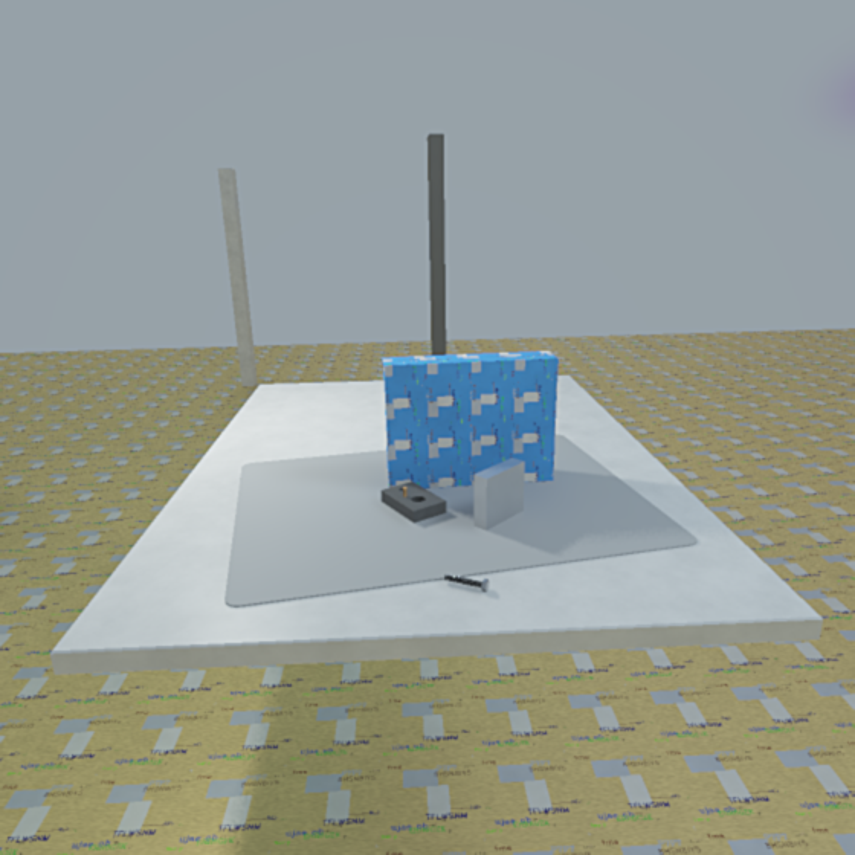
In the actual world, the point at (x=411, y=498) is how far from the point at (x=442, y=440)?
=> 10.3 centimetres
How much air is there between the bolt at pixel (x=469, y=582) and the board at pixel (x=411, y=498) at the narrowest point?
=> 14.2 centimetres
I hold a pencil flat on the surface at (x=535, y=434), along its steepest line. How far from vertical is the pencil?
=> 0 deg
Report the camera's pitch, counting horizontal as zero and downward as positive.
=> 18 deg
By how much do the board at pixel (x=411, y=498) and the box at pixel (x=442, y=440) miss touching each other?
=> 1.1 centimetres
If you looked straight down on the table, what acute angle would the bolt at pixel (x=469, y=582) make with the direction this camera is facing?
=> 66 deg
